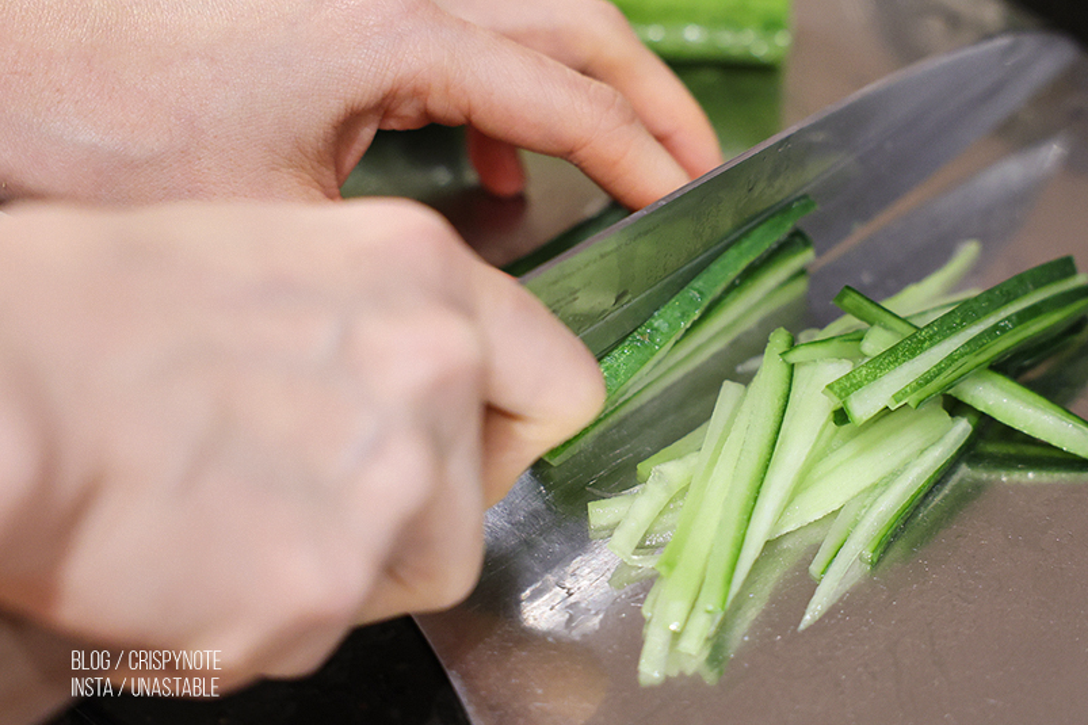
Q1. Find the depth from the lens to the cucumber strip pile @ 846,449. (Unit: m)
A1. 0.241

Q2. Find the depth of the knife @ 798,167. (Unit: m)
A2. 0.278

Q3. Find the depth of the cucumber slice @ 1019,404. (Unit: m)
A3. 0.245

